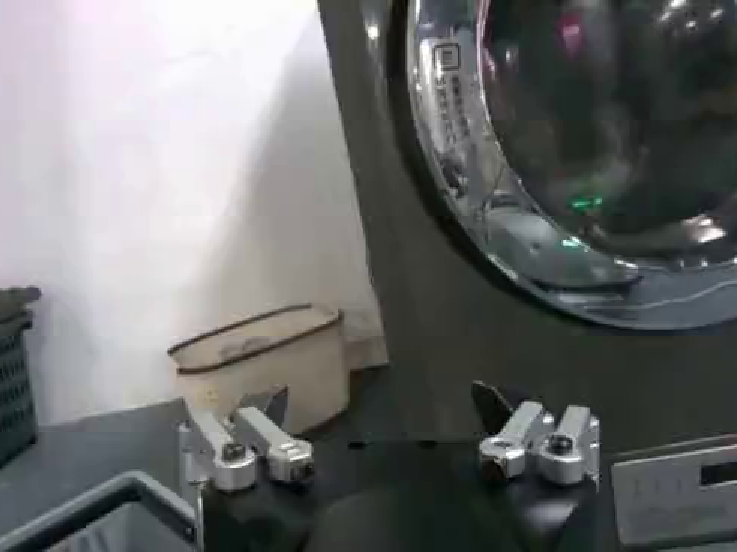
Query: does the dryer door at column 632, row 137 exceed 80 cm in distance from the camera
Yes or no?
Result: No.
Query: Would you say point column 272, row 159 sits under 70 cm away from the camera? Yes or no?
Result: No.
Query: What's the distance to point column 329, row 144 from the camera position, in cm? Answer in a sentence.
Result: From the viewpoint of this photo, point column 329, row 144 is 122.2 cm away.
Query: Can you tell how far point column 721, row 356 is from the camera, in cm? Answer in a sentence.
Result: The distance between the lens and point column 721, row 356 is 54.2 cm.
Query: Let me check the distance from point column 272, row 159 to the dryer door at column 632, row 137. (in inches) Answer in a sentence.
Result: Measured point to point, point column 272, row 159 and the dryer door at column 632, row 137 are 34.4 in apart.
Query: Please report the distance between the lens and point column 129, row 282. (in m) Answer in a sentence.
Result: Looking through the camera, point column 129, row 282 is about 1.278 m away.
